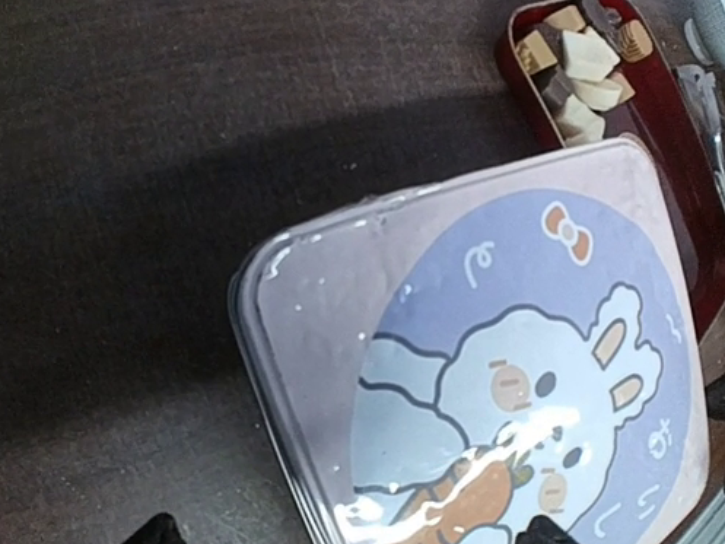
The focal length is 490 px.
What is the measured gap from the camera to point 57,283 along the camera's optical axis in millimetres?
151

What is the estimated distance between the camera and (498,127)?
0.785ft

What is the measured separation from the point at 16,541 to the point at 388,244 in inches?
6.82

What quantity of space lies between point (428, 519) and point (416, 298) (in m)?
0.067

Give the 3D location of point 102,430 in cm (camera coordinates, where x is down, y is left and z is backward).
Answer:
(5.6, 9.3, -15.2)

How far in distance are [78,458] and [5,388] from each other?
3.7cm

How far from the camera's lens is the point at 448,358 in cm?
13.9

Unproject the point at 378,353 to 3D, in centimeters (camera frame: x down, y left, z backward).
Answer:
(2.2, -0.4, -13.3)

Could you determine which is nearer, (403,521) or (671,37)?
(403,521)

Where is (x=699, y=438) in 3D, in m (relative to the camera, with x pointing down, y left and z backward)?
(0.077, -0.161, -0.186)

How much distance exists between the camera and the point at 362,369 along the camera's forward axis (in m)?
0.131

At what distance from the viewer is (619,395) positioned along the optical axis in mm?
162

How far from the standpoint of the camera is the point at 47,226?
151mm

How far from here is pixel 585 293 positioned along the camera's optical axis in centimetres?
16.0

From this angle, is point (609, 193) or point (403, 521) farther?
point (609, 193)

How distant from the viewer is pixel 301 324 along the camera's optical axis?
0.417ft

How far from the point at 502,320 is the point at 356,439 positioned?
57mm

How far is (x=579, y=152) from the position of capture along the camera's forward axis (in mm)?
169

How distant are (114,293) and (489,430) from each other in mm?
135

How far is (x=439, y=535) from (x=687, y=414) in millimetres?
133

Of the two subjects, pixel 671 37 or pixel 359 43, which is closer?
pixel 359 43

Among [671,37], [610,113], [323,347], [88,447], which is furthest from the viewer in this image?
[671,37]

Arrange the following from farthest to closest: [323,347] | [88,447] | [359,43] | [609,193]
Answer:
[359,43], [609,193], [88,447], [323,347]
